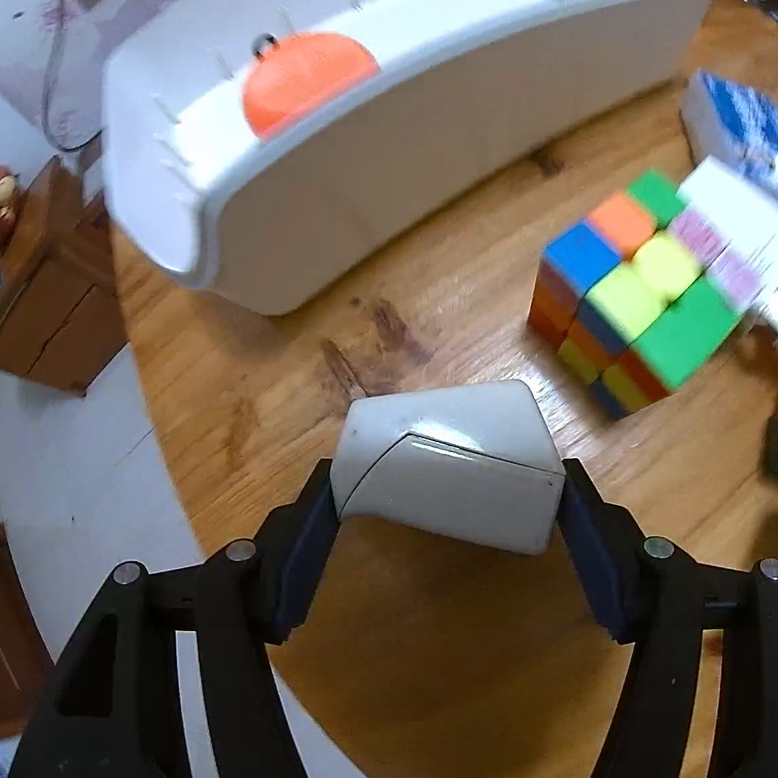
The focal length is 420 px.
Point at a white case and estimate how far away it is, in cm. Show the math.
Location: (451, 463)
Endpoints: (340, 434), (563, 475)
Apparent size = √((563 - 340)² + (475 - 434)²) = 227 px
True size ≈ 5.7 cm
Distance = focal length · true size / apparent size = 420 · 5.7 / 227 = 10.5 cm
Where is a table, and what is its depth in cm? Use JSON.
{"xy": [283, 397], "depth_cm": 16.4}
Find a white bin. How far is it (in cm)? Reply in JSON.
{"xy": [337, 159], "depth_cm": 11.5}
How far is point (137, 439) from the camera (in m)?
0.886
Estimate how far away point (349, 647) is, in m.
0.134
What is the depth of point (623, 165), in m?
0.177
